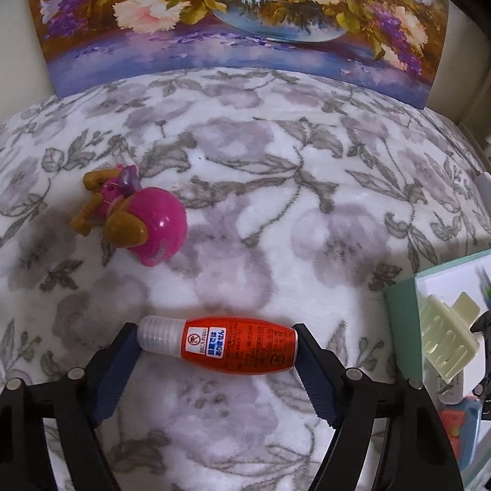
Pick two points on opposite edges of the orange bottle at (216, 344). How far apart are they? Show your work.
Physical size ~ 2.5 cm
Edges: (215, 370), (219, 316)
Size in pixels = sqrt((219 - 215)**2 + (370 - 316)**2) = 54 px
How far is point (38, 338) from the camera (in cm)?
11.6
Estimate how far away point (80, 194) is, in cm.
15.1
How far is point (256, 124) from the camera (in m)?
0.16
